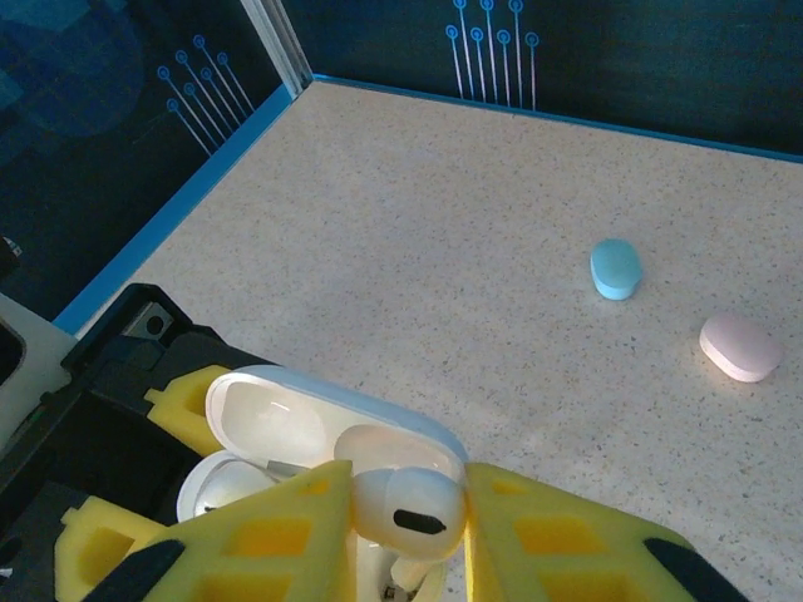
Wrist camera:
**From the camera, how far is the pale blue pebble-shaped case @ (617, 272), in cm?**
44.9 cm.

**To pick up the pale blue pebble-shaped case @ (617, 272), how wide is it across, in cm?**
4.3 cm.

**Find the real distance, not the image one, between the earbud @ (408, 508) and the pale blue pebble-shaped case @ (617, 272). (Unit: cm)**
42.1 cm.

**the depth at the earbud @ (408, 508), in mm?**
82 mm.

